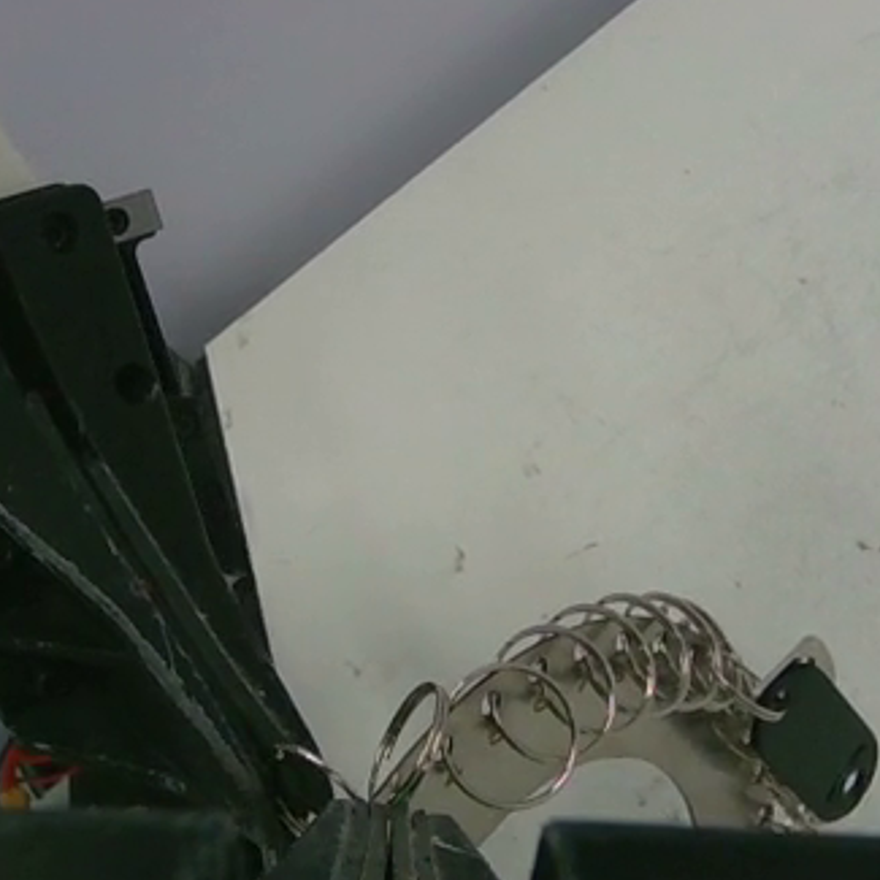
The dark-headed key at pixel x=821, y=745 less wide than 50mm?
Yep
